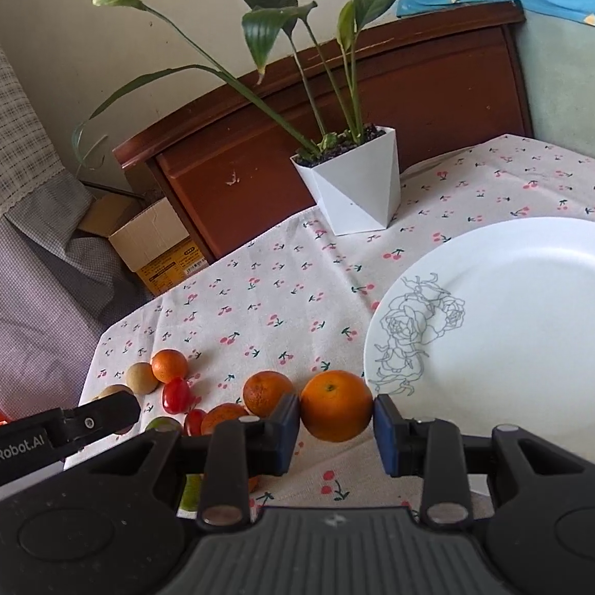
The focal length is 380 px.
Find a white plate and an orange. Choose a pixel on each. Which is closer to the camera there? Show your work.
White plate: pixel (558, 327), depth ≈ 19.3 cm
Orange: pixel (338, 401), depth ≈ 13.5 cm
Depths: 13.5 < 19.3
Closer to the camera: orange
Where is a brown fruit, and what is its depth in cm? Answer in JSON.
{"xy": [140, 378], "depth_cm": 28.3}
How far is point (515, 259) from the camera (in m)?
0.245
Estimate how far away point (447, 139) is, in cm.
41.5
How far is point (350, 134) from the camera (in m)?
0.333
